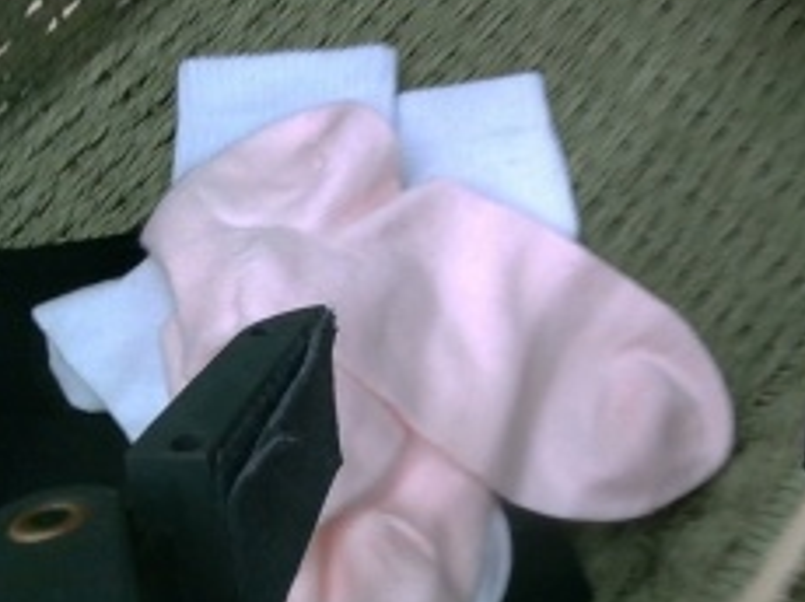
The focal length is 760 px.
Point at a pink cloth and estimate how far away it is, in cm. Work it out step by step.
Pixel: (530, 383)
Endpoints: (282, 123), (491, 491)
Apparent span = sqrt((491 - 282)**2 + (491 - 123)**2) = 423 px
Real span ~ 12.1 cm
Distance from the camera = focal length * real span / apparent span = 760 * 12.1 / 423 = 21.7 cm
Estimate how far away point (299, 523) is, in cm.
8.6
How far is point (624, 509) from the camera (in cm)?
22.0
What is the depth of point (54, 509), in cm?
6.7
